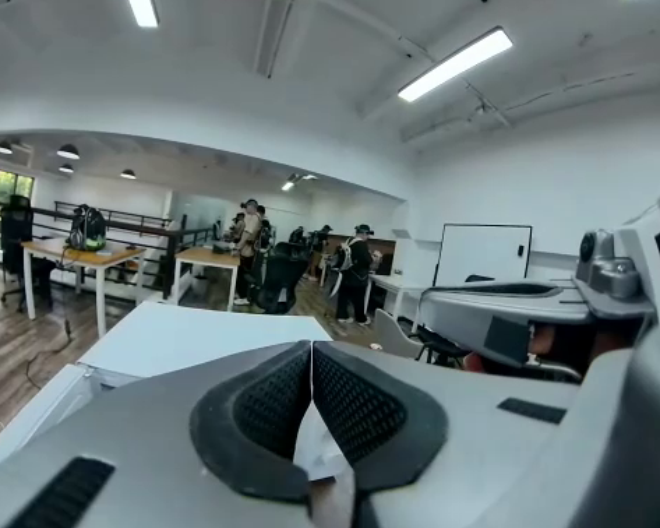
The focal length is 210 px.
Operator: I need to know: is point x=236, y=143 over 3.3 feet from the camera? Reply YES or NO.
Robot: YES
Operator: Give the depth of point x=293, y=134 relative to the camera.
Robot: Estimated at 8.0 feet.
Operator: how far point x=254, y=299 from point x=229, y=126
Robot: It comes to 7.0 feet.
Operator: I want to know how far point x=458, y=109 is from the camera.
Robot: About 6.9 feet from the camera.
Operator: Camera distance of point x=321, y=77?
Robot: It's about 7.0 feet away.
Operator: Estimate the camera's range to point x=235, y=260.
Robot: It's about 8.4 feet away.
